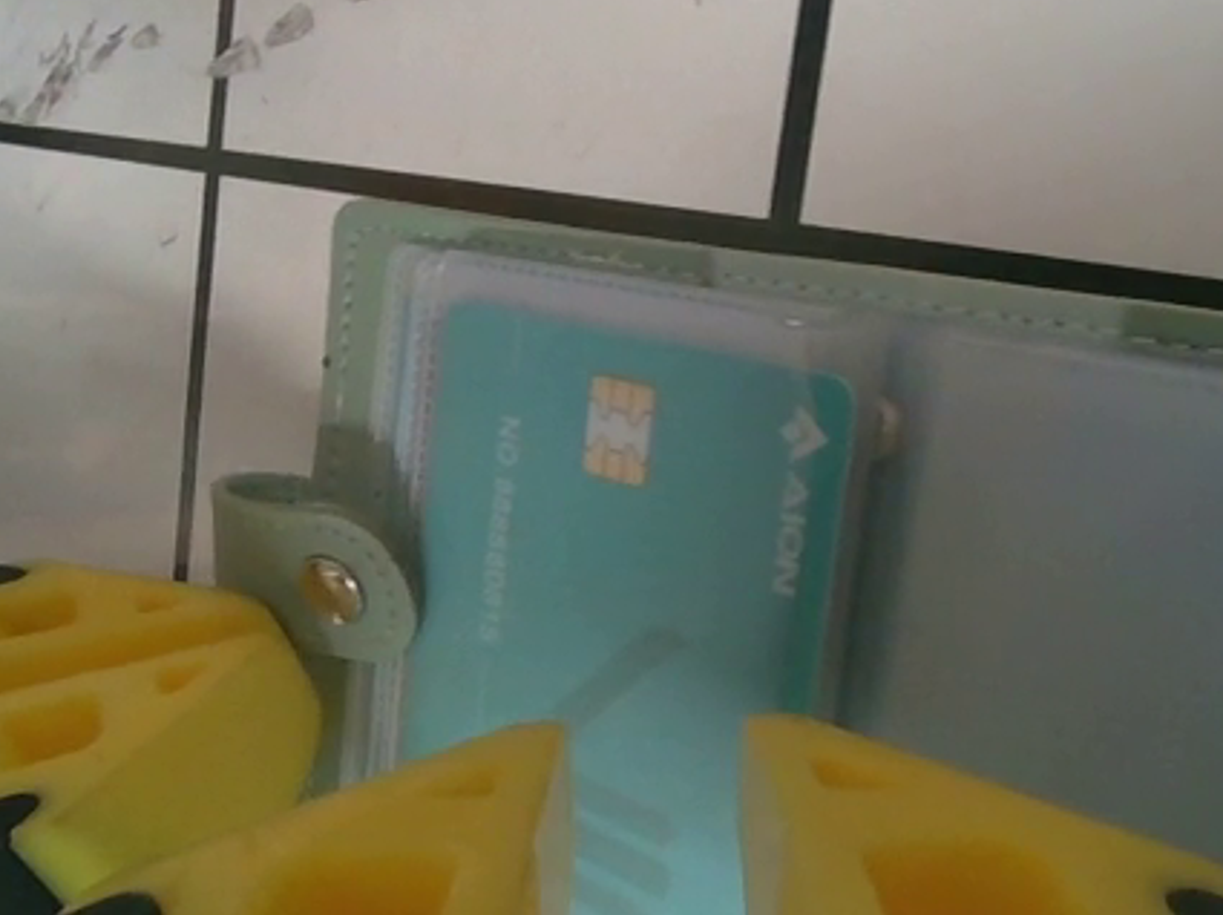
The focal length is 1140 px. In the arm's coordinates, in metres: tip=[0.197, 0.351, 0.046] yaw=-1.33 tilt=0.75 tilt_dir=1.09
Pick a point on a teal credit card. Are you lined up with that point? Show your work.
Teal credit card: pixel (628, 490)
Where the gripper would land if it went straight down: (804, 696)
Error right in the picture ≈ -0.021 m
Error up in the picture ≈ 0.021 m
Picture right, in the arm's axes = (cos(yaw), sin(yaw)) = (cos(-1.33), sin(-1.33)) = (0.238, -0.971)
Picture up, in the arm's axes = (-sin(yaw), cos(yaw)) = (0.971, 0.238)
Move = error right · picture right + error up · picture up = -0.021 · (0.238, -0.971) + 0.021 · (0.971, 0.238) = (0.015, 0.025) m
New position = tip + move = (0.197, 0.351) + (0.015, 0.025) = (0.212, 0.376) m
Length of the move = √(0.015² + 0.025²) = 0.029 m
Lined up (within 0.02 m)? 0.029 ≥ 0.02, so no
